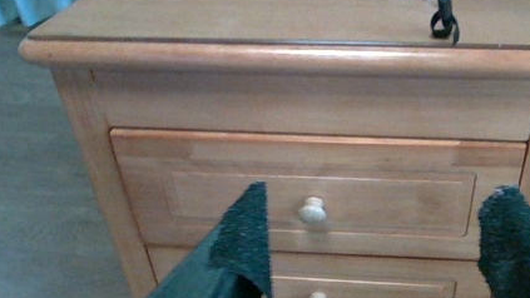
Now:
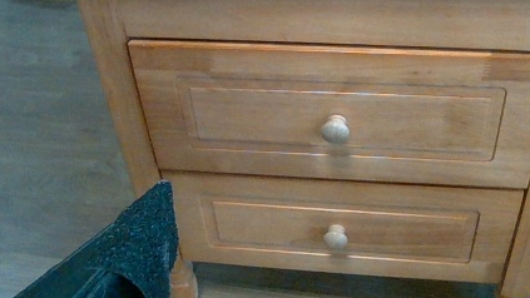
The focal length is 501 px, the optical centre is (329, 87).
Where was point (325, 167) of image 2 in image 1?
[304, 242]
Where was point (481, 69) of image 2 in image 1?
[451, 156]
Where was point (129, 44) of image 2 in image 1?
[111, 133]
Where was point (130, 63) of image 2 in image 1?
[112, 150]
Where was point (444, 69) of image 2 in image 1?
[415, 156]
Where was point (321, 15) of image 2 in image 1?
[295, 109]
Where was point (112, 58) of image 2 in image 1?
[95, 145]
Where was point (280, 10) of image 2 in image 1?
[255, 104]
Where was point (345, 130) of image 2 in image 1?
[321, 214]
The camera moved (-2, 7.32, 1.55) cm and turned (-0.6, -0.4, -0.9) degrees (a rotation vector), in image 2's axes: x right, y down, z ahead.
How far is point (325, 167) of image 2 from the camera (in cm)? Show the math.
In image 1: (304, 242)
Lens distortion: small
Corrected for the turn = (304, 242) rotated by (0.6, 0.4, 0.9) degrees = (305, 236)
Disparity in y = 236 − 167 = 69 px
Pixels from centre = 236 − 87 = 149 px
Depth = (focal length × move down − pixels from centre × move ahead) ÷ disparity = (501 × 7.32 − 149 × 1.55) ÷ 69 = (3667.32 − 230.95) ÷ 69 = 3436.37 ÷ 69 = 49.8 cm
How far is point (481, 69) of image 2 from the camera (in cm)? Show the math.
In image 1: (451, 156)
Lens distortion: small
Corrected for the turn = (451, 156) rotated by (0.6, 0.4, 0.9) degrees = (453, 153)
Disparity in y = 153 − 69 = 84 px
Pixels from centre = 153 − 87 = 66 px
Depth = (focal length × move down − pixels from centre × move ahead) ÷ disparity = (501 × 7.32 − 66 × 1.55) ÷ 84 = (3667.32 − 102.3) ÷ 84 = 3565.02 ÷ 84 = 42.4 cm
